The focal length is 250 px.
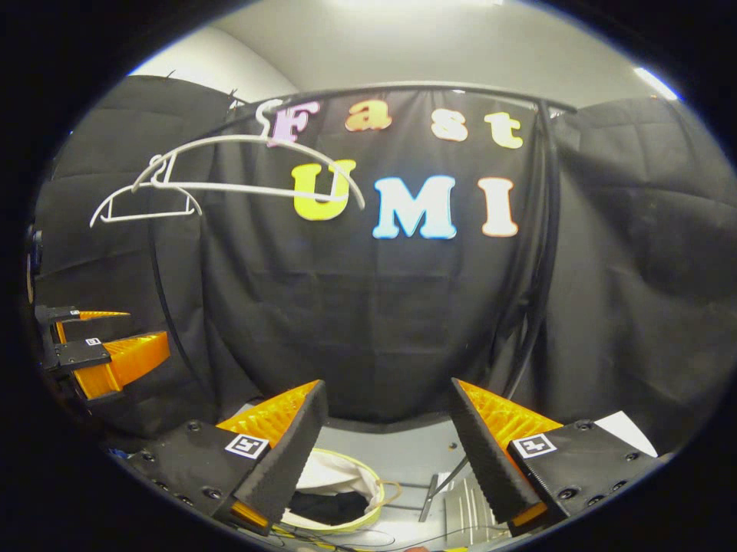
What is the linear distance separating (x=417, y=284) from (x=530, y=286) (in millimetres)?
500

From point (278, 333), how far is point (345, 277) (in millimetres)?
458

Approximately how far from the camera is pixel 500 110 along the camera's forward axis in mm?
856

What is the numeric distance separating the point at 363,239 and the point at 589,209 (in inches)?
36.00

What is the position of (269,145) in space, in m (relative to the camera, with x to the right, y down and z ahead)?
(-0.518, -0.750, 1.017)

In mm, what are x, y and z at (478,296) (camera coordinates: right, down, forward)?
(467, 97, 972)

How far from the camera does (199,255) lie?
1.115m

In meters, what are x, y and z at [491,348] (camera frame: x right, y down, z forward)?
(0.601, 0.406, 1.058)

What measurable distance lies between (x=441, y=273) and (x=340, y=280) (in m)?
0.429

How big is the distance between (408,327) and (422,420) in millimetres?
633

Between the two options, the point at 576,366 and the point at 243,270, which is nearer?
the point at 576,366

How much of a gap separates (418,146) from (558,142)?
65.6cm

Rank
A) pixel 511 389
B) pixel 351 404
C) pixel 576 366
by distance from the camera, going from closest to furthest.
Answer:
1. pixel 576 366
2. pixel 511 389
3. pixel 351 404

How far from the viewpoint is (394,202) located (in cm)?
99.1

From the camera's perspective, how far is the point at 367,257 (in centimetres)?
103.0

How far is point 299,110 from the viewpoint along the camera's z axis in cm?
100.1

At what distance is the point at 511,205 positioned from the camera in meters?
0.904

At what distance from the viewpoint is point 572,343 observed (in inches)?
24.61

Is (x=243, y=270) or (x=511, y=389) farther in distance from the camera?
(x=243, y=270)

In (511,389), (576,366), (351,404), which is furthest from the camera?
(351,404)

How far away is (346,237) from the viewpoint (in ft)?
3.388

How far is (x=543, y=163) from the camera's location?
81.2 cm

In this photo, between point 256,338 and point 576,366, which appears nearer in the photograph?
point 576,366
